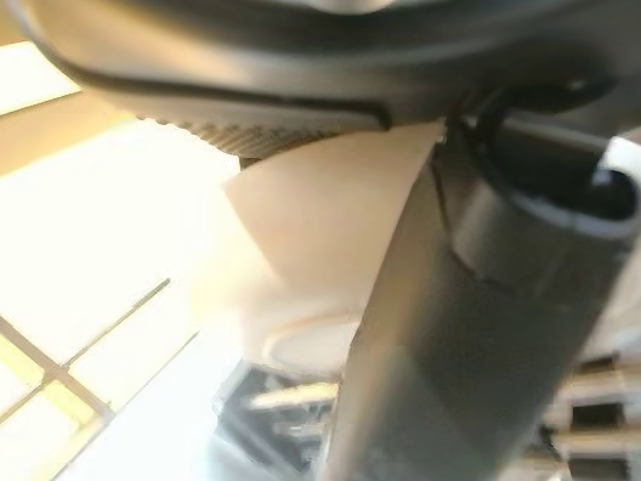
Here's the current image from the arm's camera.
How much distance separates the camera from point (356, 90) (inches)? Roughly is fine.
2 in.

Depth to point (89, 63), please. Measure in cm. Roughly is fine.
6 cm.

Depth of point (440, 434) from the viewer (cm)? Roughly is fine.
7 cm.

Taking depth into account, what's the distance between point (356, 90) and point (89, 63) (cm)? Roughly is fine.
4 cm.

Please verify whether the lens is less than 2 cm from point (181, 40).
No.

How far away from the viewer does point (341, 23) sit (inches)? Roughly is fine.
2 in.

